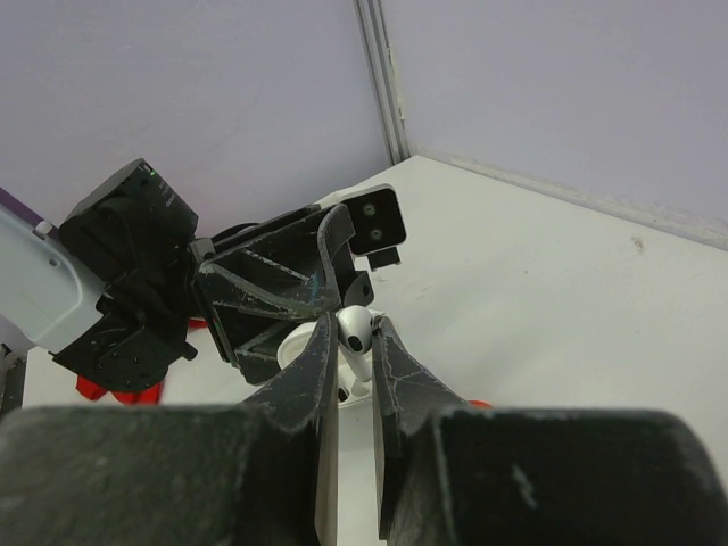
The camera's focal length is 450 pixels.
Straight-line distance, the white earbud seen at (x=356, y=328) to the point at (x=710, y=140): 0.442 meters.
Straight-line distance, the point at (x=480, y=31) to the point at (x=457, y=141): 0.182 meters.
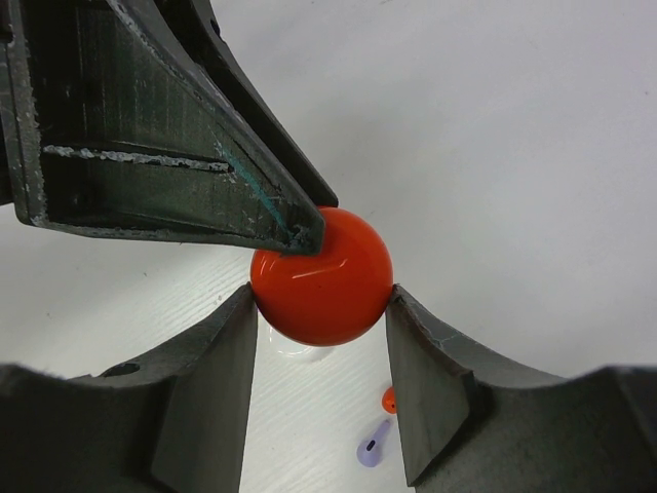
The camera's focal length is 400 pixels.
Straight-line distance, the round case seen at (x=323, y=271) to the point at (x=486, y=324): 0.197 meters.
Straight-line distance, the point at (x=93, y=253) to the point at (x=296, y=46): 0.245 meters.
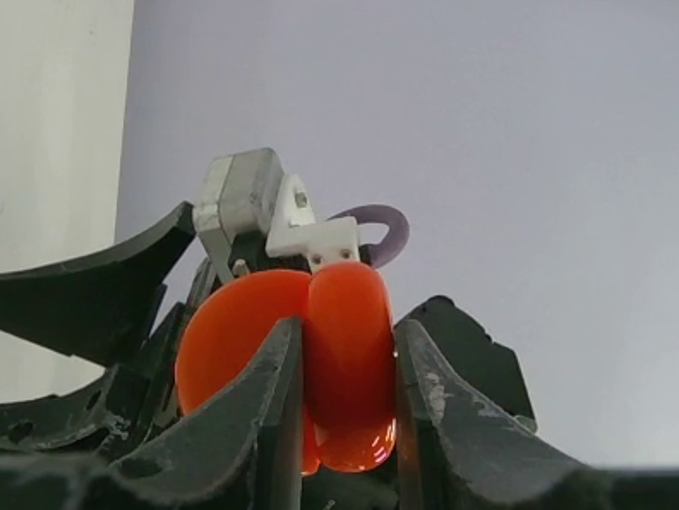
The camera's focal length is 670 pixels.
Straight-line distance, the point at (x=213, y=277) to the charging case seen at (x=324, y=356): 0.143 meters.
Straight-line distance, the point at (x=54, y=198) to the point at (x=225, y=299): 0.401 meters.
